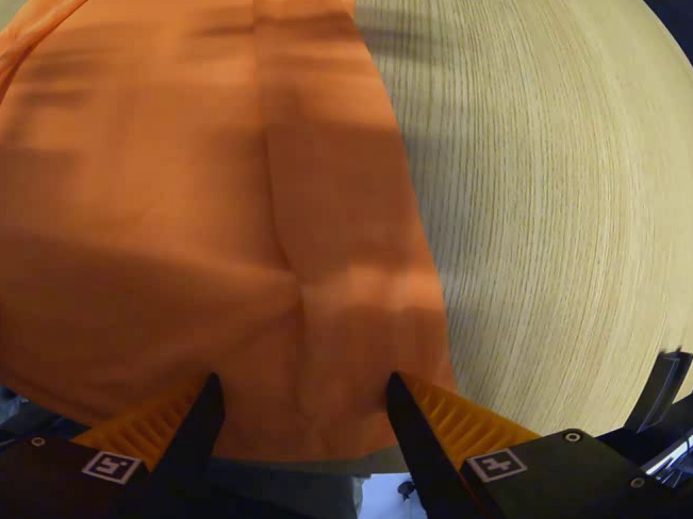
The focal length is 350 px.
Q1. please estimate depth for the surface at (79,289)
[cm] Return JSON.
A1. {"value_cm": 12.2}

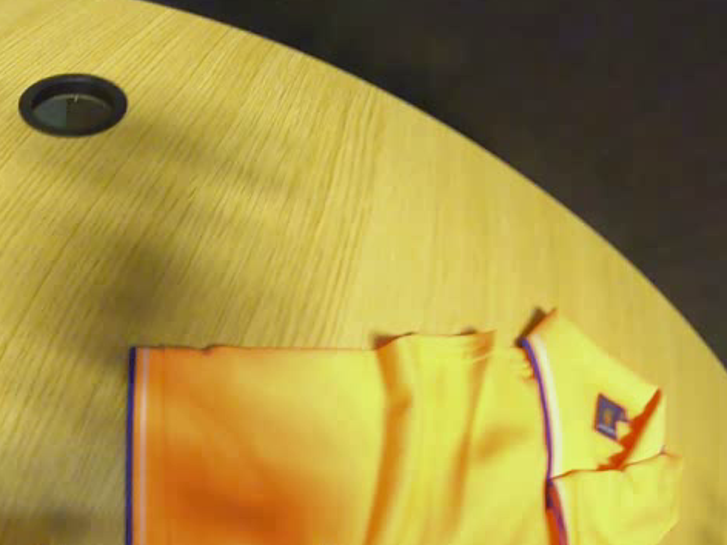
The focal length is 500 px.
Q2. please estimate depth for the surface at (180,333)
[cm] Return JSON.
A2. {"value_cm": 17.7}

